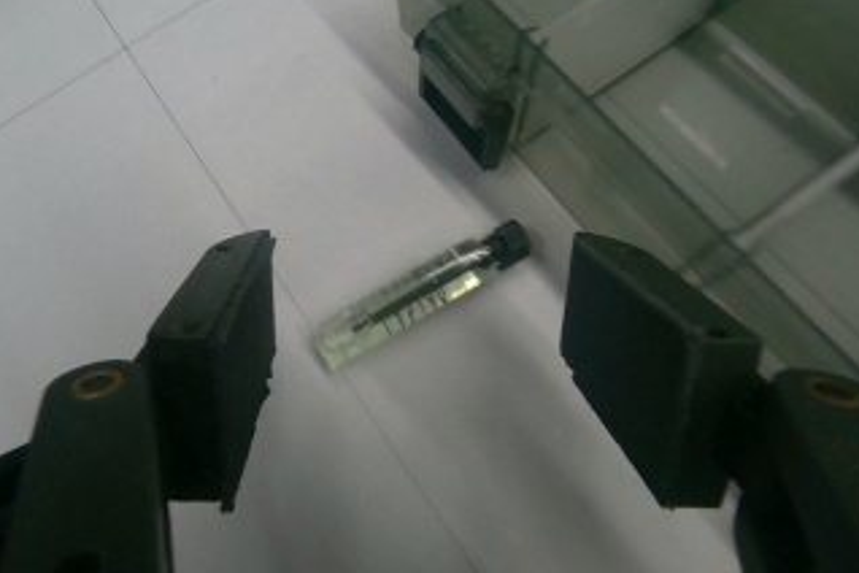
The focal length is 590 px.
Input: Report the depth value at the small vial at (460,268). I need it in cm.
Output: ~13.0 cm
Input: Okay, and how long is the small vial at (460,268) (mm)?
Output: ~53 mm
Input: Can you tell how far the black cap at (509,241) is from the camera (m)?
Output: ~0.128 m
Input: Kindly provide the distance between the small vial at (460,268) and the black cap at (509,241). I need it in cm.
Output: ~1.2 cm
